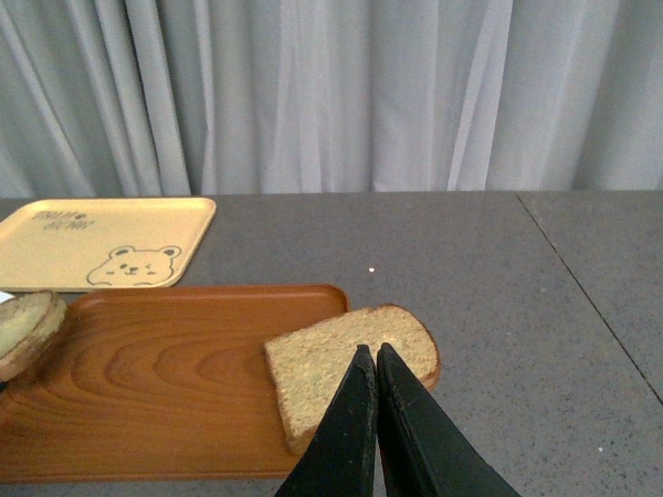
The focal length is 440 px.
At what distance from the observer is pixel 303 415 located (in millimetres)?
334

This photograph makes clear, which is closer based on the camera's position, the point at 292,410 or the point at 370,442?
the point at 370,442

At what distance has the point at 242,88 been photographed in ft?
2.105

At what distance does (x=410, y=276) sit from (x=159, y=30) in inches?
18.31

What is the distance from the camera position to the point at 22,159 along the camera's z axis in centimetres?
72.8

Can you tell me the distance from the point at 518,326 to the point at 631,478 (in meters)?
0.166

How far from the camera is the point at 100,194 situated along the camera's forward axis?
2.471 feet

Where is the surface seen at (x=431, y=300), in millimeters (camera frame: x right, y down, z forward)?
(111, 58, 486)

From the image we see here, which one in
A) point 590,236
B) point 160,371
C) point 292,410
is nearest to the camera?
point 292,410

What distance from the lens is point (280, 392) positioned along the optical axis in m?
0.358

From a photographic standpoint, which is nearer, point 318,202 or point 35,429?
point 35,429

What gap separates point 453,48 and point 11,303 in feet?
1.908

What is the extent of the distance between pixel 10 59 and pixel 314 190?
468mm

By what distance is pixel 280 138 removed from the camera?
0.666 metres

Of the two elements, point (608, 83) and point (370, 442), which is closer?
point (370, 442)

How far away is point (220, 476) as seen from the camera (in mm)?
320

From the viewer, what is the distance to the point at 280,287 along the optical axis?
49.7 centimetres

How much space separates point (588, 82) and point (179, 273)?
2.066 feet

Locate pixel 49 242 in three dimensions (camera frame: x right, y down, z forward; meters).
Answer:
(-0.390, -0.008, 0.611)

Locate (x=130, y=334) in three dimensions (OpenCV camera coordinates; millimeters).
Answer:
(-205, 88, 450)

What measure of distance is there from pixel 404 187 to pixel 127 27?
454 mm

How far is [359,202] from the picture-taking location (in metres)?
0.697

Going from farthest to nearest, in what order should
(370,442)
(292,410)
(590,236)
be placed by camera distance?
(590,236), (292,410), (370,442)
